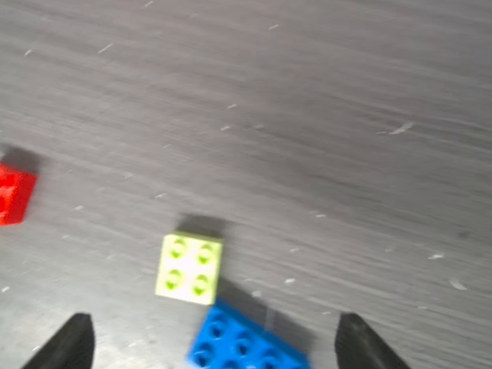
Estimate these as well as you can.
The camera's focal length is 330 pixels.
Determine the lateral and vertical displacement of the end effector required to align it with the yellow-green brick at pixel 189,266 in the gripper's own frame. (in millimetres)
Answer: The gripper should go 21 millimetres to the left and 55 millimetres down.
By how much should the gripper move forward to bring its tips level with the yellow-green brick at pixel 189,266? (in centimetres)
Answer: About 7.5 centimetres, forward only.
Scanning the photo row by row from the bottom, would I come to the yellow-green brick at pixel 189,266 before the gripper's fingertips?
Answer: No.
